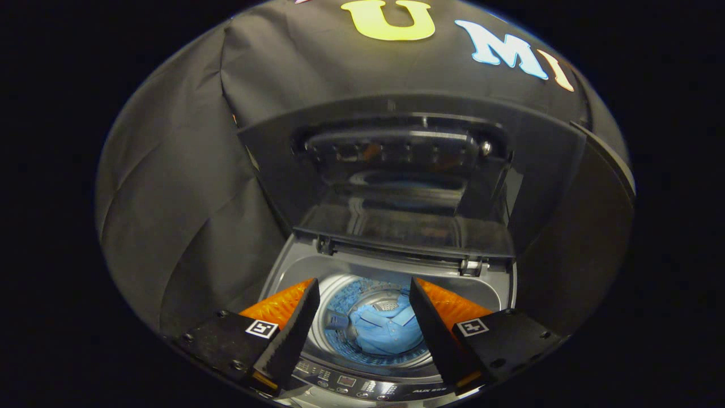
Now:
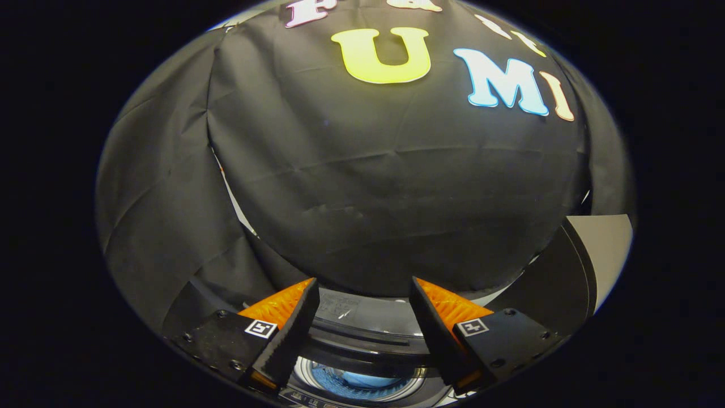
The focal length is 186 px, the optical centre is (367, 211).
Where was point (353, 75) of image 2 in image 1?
[363, 33]
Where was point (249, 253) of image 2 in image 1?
[259, 196]
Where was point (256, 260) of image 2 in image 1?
[266, 205]
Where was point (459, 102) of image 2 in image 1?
[463, 58]
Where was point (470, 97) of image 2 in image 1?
[473, 55]
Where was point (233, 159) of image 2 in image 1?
[246, 105]
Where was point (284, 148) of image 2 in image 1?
[297, 91]
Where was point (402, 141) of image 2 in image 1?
[412, 84]
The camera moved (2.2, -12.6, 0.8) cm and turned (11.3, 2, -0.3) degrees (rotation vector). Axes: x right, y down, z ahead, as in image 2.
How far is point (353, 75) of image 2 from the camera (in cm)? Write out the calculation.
In image 1: (363, 33)
Lens distortion: too large to triangulate
Depth: about 42.8 cm
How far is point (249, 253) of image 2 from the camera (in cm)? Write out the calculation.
In image 1: (259, 196)
Lens distortion: too large to triangulate
Depth: about 58.8 cm
